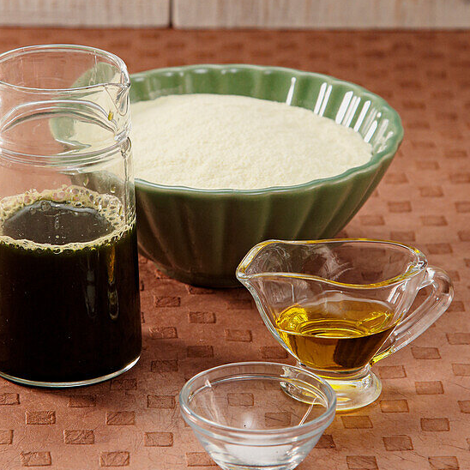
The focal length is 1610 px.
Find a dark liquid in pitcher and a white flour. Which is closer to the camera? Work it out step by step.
Dark liquid in pitcher: at (59, 292), depth ≈ 97.9 cm
White flour: at (238, 141), depth ≈ 112.1 cm
Compare the depths: 97.9 < 112.1
Closer to the camera: dark liquid in pitcher
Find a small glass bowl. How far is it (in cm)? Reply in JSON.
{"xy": [258, 415], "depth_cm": 95.5}
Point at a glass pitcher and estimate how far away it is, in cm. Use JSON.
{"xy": [46, 213], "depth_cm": 99.1}
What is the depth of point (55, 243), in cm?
97.9
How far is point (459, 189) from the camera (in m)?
1.27
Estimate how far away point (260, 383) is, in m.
0.97
